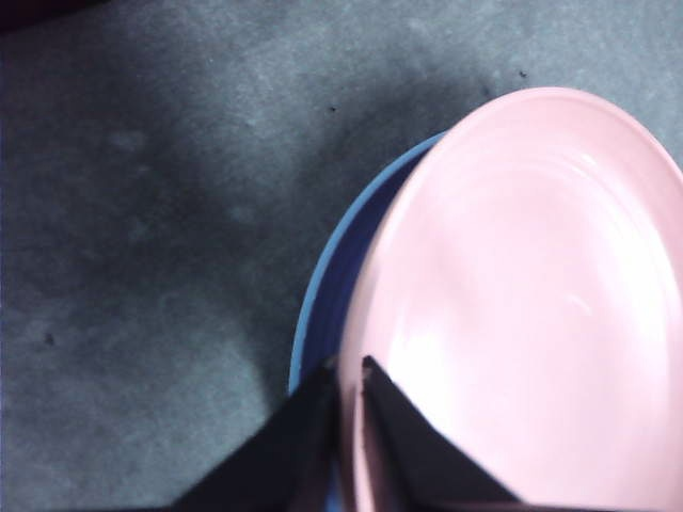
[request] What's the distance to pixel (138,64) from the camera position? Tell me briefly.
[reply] Pixel (138,64) is at a depth of 17 cm.
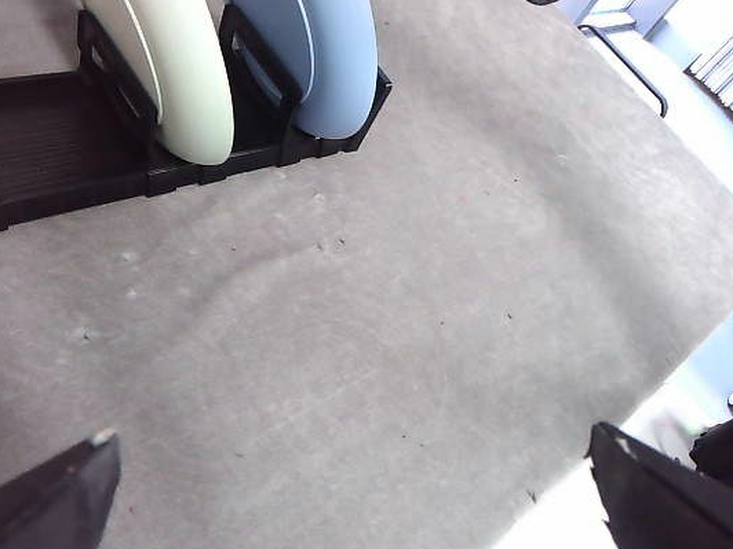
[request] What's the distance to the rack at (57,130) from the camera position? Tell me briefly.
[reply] The rack at (57,130) is at a depth of 46 cm.
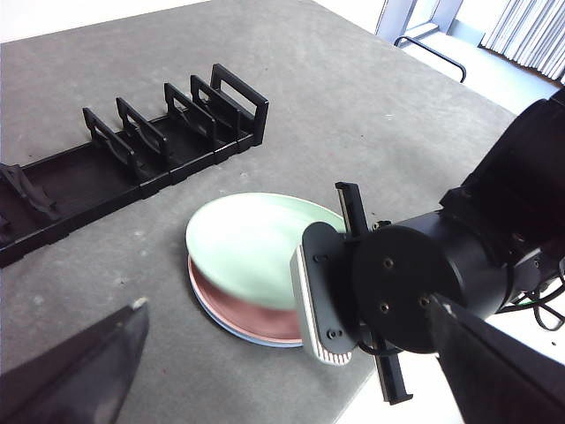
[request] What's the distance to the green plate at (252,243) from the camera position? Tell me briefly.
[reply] The green plate at (252,243) is at a depth of 48 cm.
